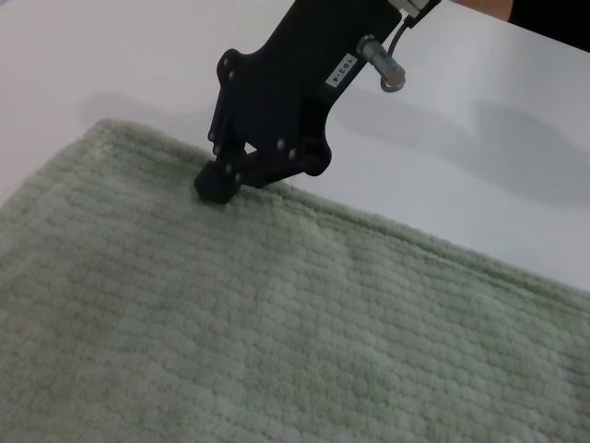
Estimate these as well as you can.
Operator: Give me the range from the camera to the point at (81, 30).
Robot: Around 44.1 centimeters.
Operator: Give me the range from the camera to the point at (399, 352).
Robot: Around 28.1 centimeters.
Operator: Give me the range from the camera to the point at (265, 393).
Robot: Around 25.2 centimeters.
